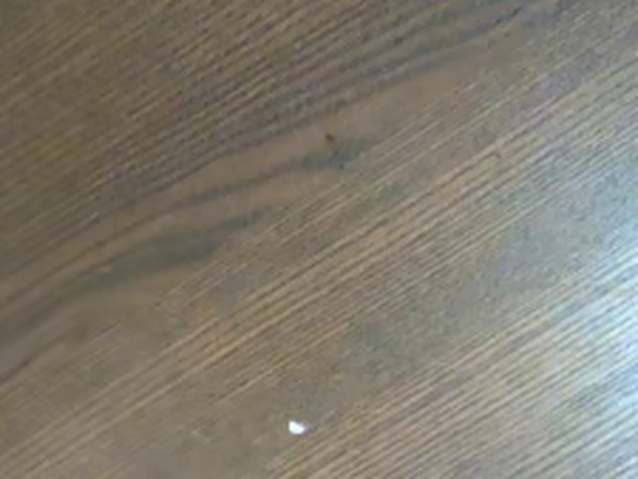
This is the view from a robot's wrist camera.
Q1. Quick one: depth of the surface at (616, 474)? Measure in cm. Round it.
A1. 29 cm.

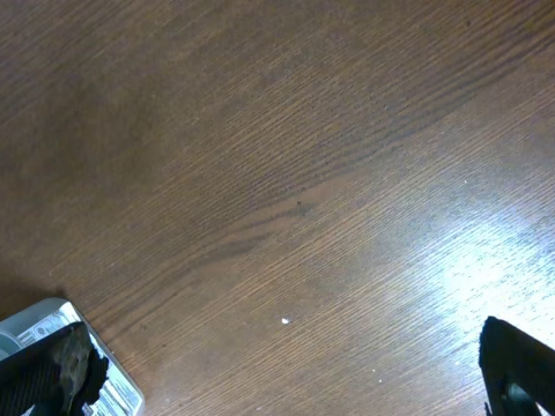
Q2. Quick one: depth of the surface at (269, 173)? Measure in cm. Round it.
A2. 26 cm.

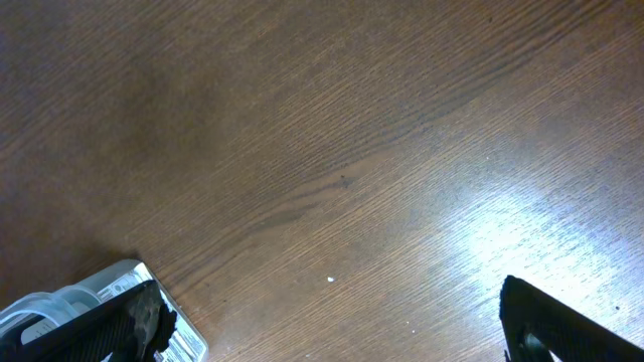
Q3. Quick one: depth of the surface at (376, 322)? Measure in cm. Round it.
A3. 28 cm.

